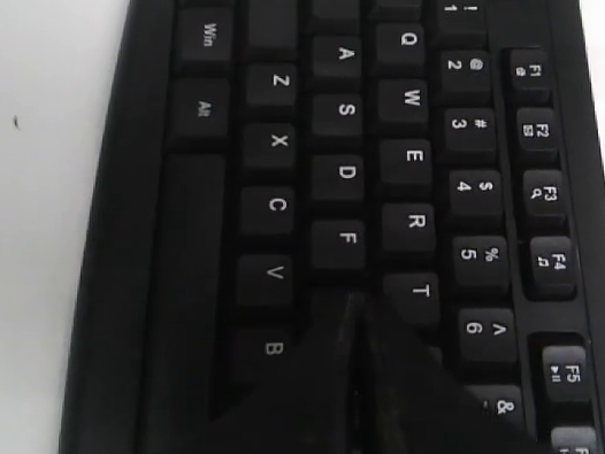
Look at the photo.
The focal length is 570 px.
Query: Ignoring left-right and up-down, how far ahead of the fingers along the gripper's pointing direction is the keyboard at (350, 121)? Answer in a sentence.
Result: Depth-wise, along the approach, the keyboard at (350, 121) lies in front of the fingers by 0.058m.
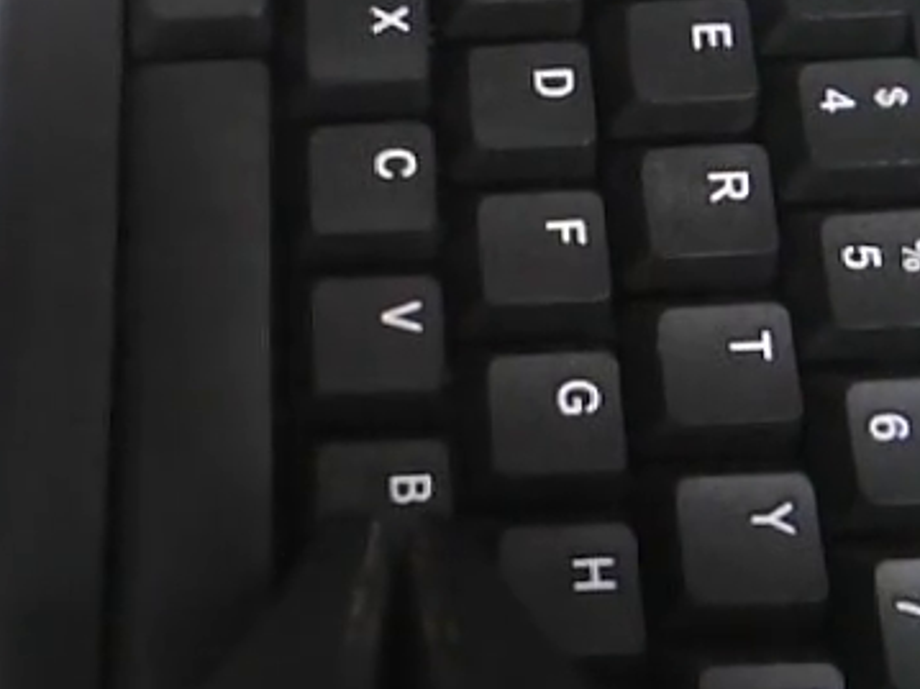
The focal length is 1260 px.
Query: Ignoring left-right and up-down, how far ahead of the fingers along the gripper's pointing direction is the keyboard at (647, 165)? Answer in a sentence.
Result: Depth-wise, along the approach, the keyboard at (647, 165) lies in front of the fingers by 0.041m.
